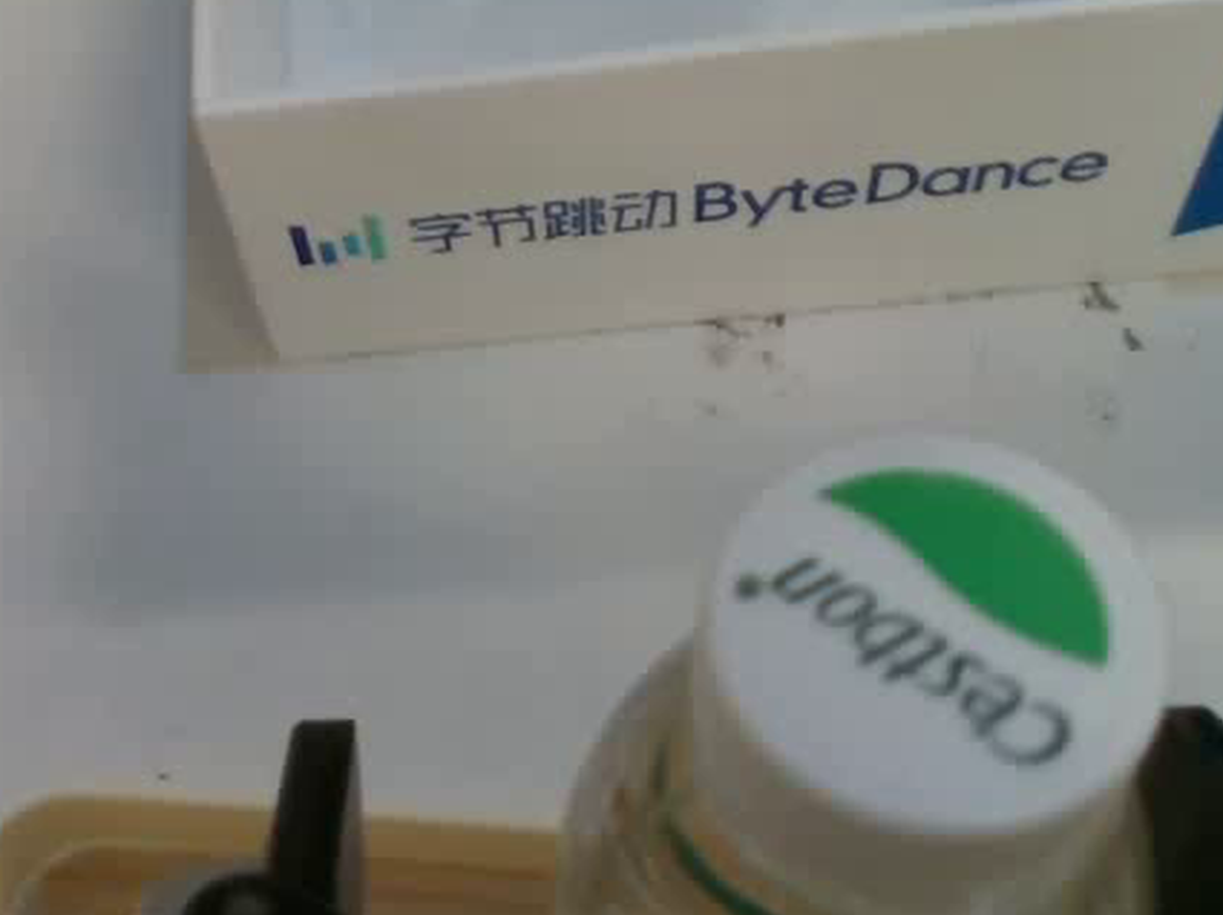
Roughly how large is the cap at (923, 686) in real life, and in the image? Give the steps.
Real size ≈ 3.4 cm
Opposite edges: (850, 900), (1004, 454)
Size in pixels = √((1004 − 850)² + (900 − 454)²) = 472 px
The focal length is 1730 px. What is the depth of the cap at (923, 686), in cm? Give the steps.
Depth = focal length × real size ÷ size in pixels = 1730 × 3.4 ÷ 472 = 12.5 cm
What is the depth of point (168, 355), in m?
0.374
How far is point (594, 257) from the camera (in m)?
0.339
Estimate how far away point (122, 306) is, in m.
0.382
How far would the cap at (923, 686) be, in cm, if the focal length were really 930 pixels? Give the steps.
Depth = focal length × real size ÷ size in pixels = 930 × 3.4 ÷ 472 = 6.7 cm
